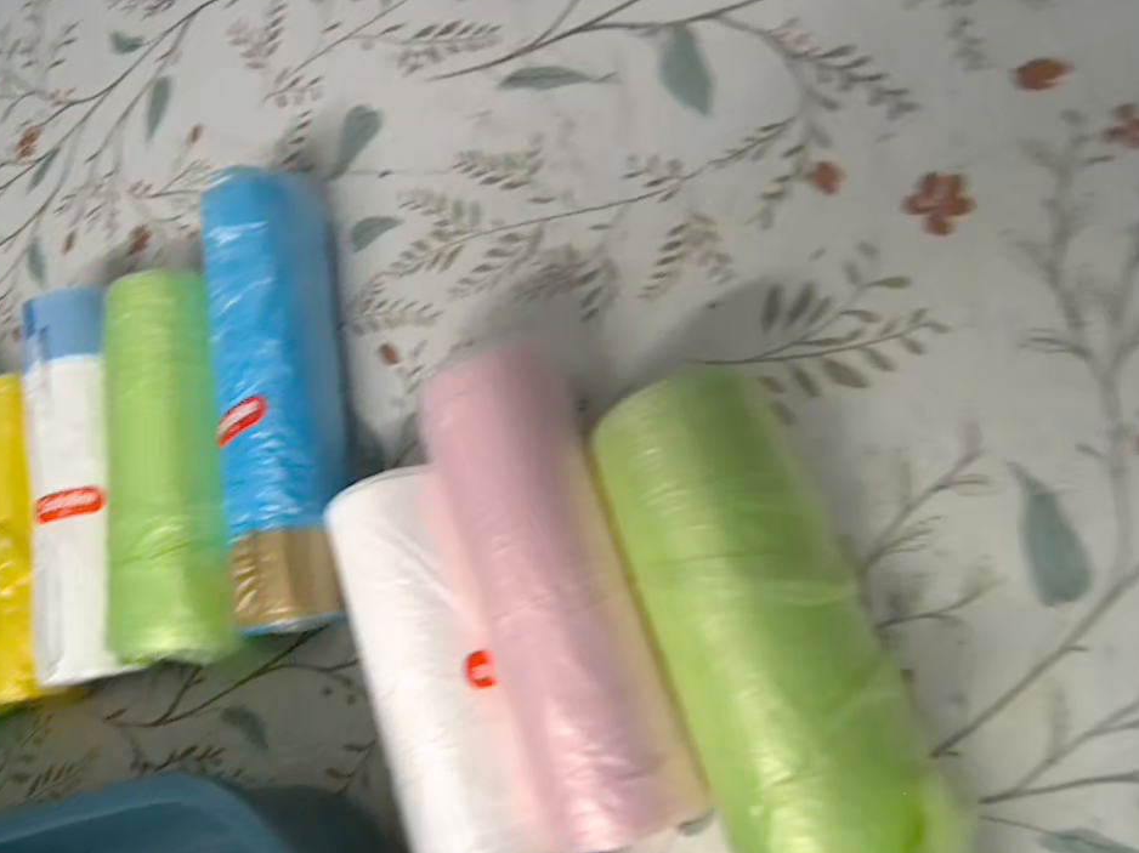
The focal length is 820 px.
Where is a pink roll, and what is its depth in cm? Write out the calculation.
Pixel: (604, 745)
Opposite edges: (483, 624), (624, 576)
Span in the image = √((624 − 483)² + (624 − 576)²) = 149 px
Physical span ≈ 3.9 cm
Depth = focal length × physical span ÷ span in the image = 820 × 3.9 ÷ 149 = 21.5 cm
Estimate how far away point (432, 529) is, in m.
0.243
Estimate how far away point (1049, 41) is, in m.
0.223
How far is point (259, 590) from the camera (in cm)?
26.1
